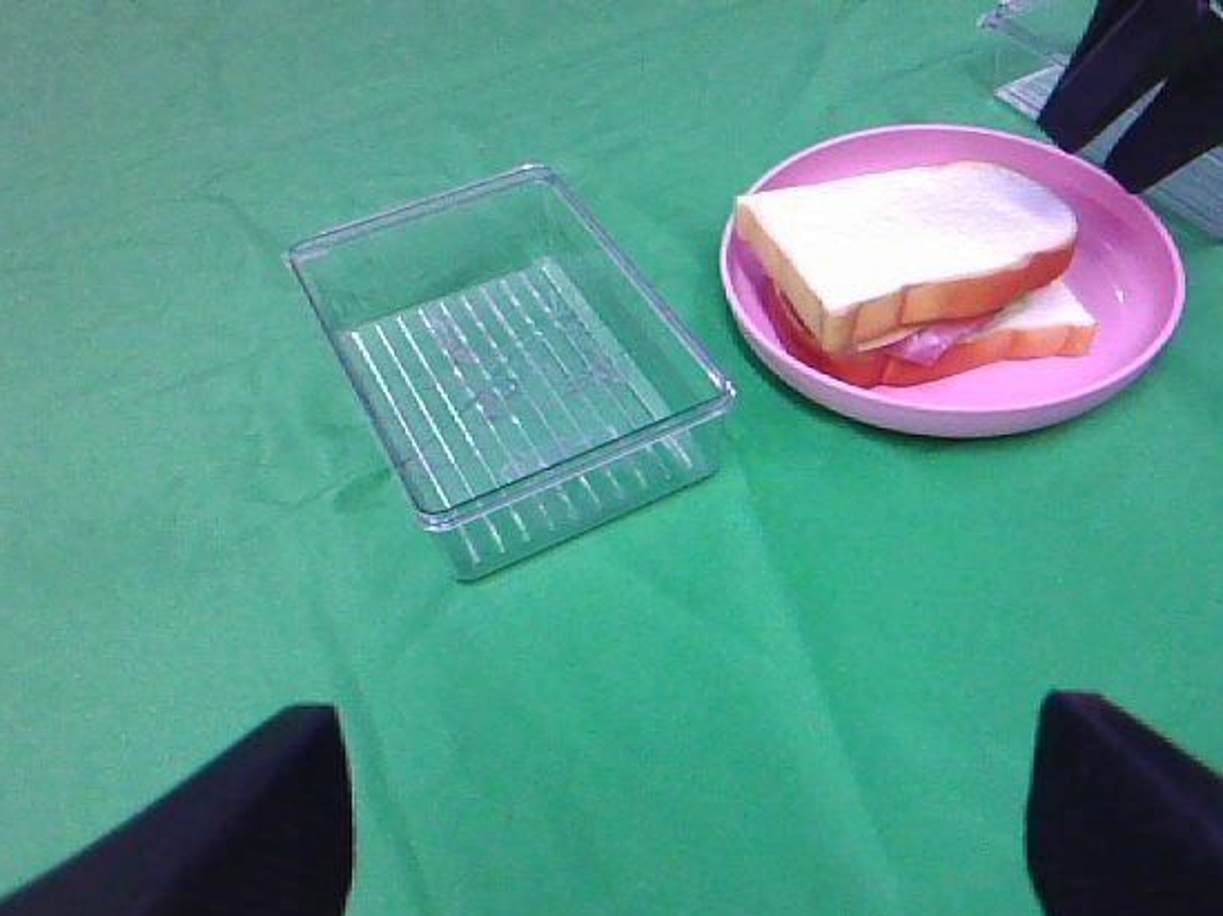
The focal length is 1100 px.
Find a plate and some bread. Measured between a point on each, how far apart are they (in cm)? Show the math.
Plate: at (1128, 277), depth: about 52.5 cm
Bread: at (881, 255), depth: about 48.0 cm
Offset in the image plane: about 12.5 cm
Depth offset = 52.5 - 48.0 = 4.5 cm
Total distance = sqrt(offset in the image plane^2 + depth offset^2) = sqrt(12.5^2 + 4.5^2) = 13.3 cm
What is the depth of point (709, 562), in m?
0.441
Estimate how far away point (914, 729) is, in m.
0.390
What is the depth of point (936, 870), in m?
0.358
